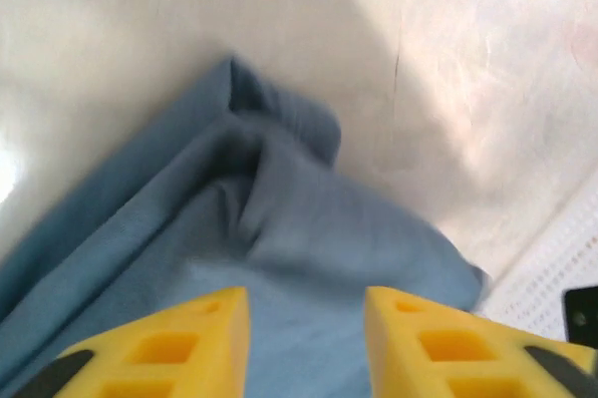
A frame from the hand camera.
- How far do the fingertips need to slide left or right to match up with the cloth at <225, 194>? Measure in centimetres. Round it. Tell me briefly.
- Roughly 3 cm left for the cloth at <225, 194>.
- How far in the gripper's pointing direction does the cloth at <225, 194> lie beyond the fingertips? Measure in centimetres. Round it. Tell me briefly.
- About 5 cm, forward only.
